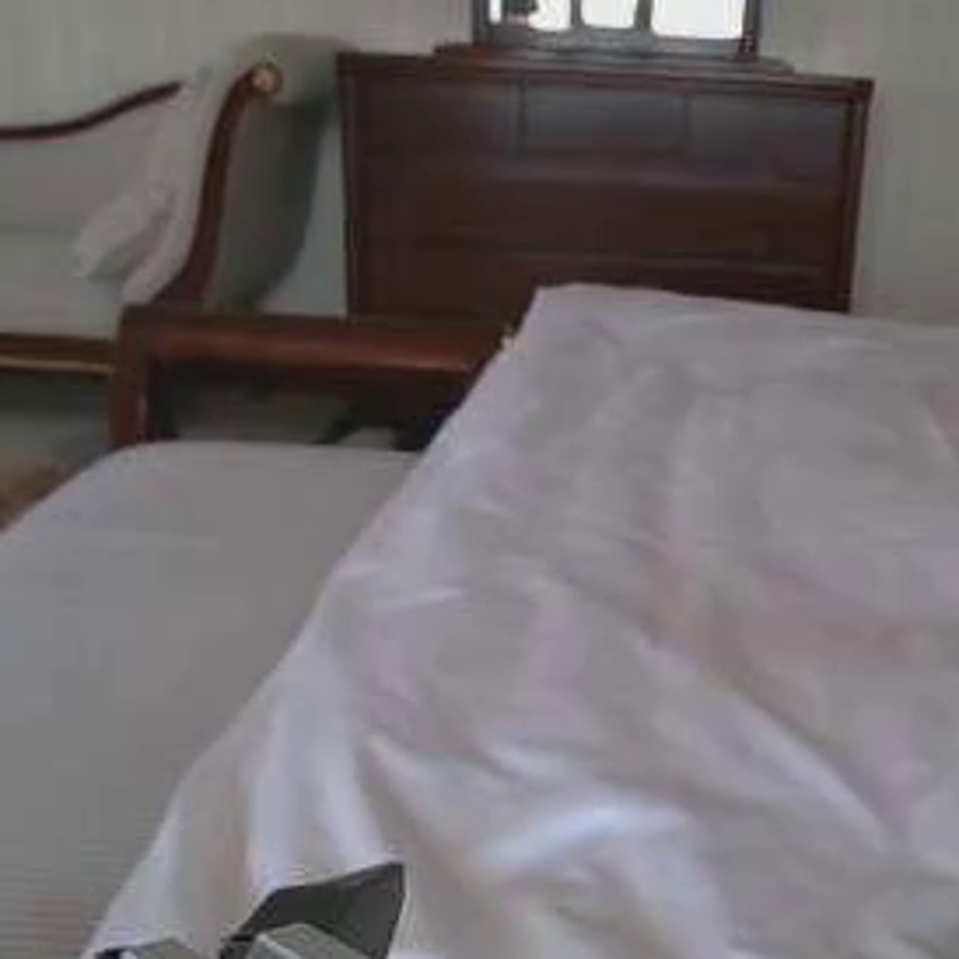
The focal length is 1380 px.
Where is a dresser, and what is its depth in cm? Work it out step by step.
Pixel: (505, 173)
Edges: (348, 179), (859, 207)
Size in pixels = sqrt((859 - 348)^2 + (207 - 179)^2) = 512 px
Physical size ≈ 113.2 cm
Depth = focal length * physical size / size in pixels = 1380 * 113.2 / 512 = 305.1 cm
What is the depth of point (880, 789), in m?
0.60
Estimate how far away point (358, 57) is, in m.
2.96
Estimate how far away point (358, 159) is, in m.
3.03
